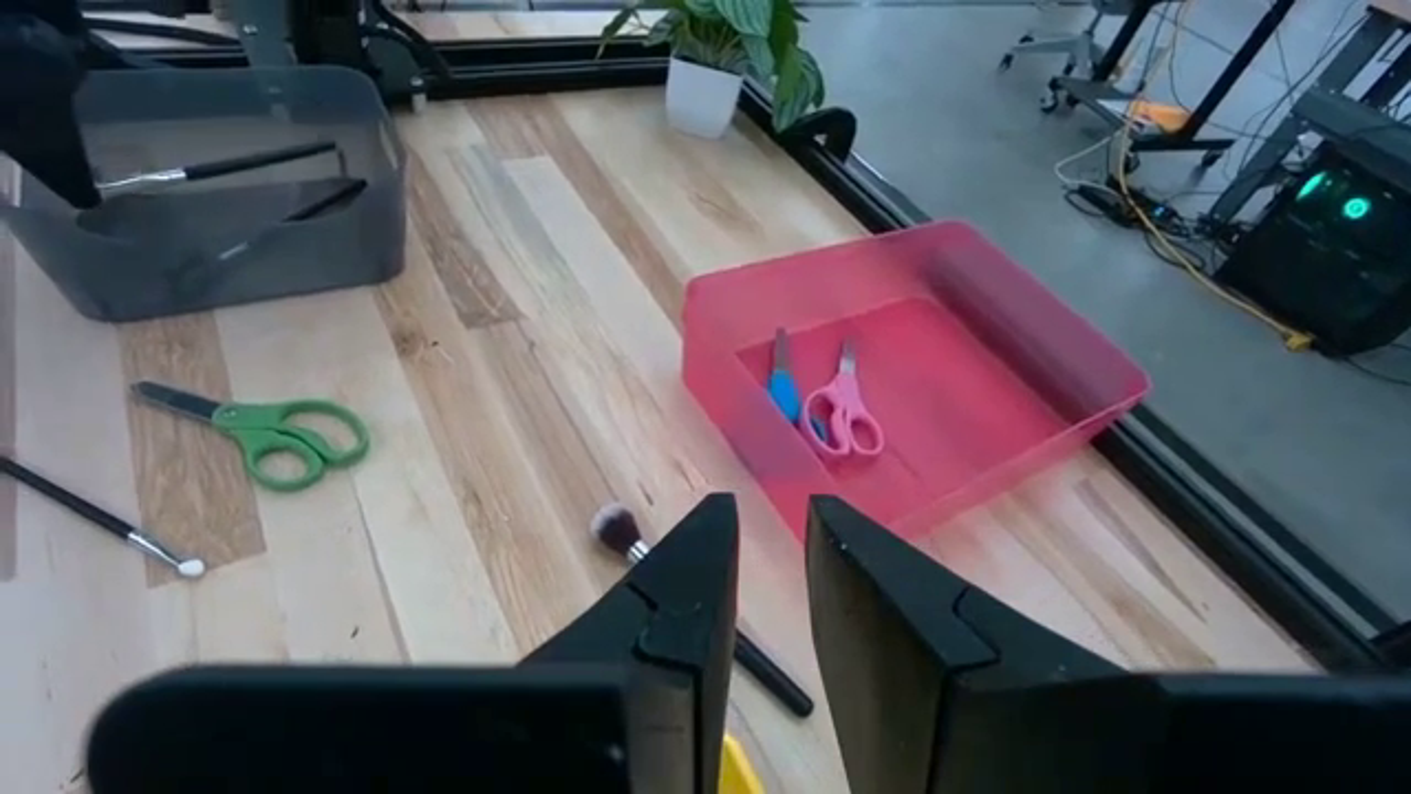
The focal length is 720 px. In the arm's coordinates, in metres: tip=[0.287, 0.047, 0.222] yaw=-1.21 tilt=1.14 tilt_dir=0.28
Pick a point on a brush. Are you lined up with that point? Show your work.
Brush: pixel (614, 530)
Spot straight below the gripper: below the picture
Gap right in the picture ~ -0.019 m
Gap up in the picture ~ 0.144 m
Picture right, in the arm's axes = (cos(yaw), sin(yaw)) = (cos(-1.21), sin(-1.21)) = (0.353, -0.936)
Picture up, in the arm's axes = (-sin(yaw), cos(yaw)) = (0.936, 0.353)
Move = gap right * picture right + gap up * picture up = -0.019 * (0.353, -0.936) + 0.144 * (0.936, 0.353) = (0.128, 0.069) m
New position = tip + move = (0.287, 0.047) + (0.128, 0.069) = (0.415, 0.116) m
Length of the move = sqrt(0.128**2 + 0.069**2) = 0.145 m
Lined up (within 0.02 m)? 0.145 >= 0.02, so no
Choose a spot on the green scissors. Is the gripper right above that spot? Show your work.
Green scissors: pixel (261, 428)
Spot straight below the gripper: below the picture
Gap right in the picture ~ -0.207 m
Gap up in the picture ~ 0.184 m
Picture right, in the arm's axes = (cos(yaw), sin(yaw)) = (cos(-1.21), sin(-1.21)) = (0.353, -0.936)
Picture up, in the arm's axes = (-sin(yaw), cos(yaw)) = (0.936, 0.353)
Move = gap right * picture right + gap up * picture up = -0.207 * (0.353, -0.936) + 0.184 * (0.936, 0.353) = (0.099, 0.259) m
New position = tip + move = (0.287, 0.047) + (0.099, 0.259) = (0.386, 0.306) m
Length of the move = sqrt(0.099**2 + 0.259**2) = 0.277 m
Lined up (within 0.02 m)? 0.277 >= 0.02, so no
